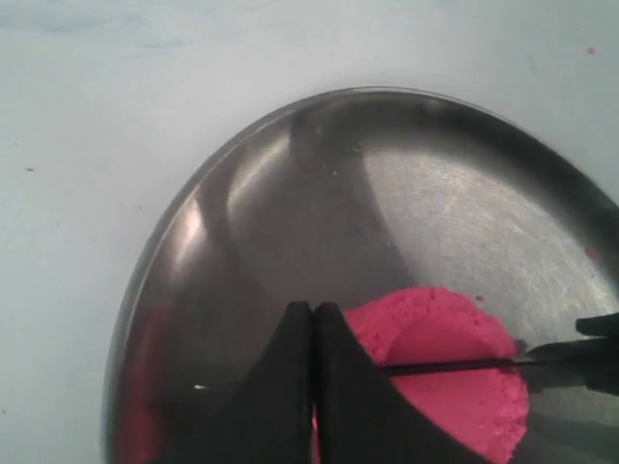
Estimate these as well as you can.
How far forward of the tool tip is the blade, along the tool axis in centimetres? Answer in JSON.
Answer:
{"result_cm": 2.1}
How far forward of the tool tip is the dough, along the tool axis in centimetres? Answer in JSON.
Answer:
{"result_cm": 1.5}
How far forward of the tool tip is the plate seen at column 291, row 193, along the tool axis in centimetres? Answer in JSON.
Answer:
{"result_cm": 8.1}
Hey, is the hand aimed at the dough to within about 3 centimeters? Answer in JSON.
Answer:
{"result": false}
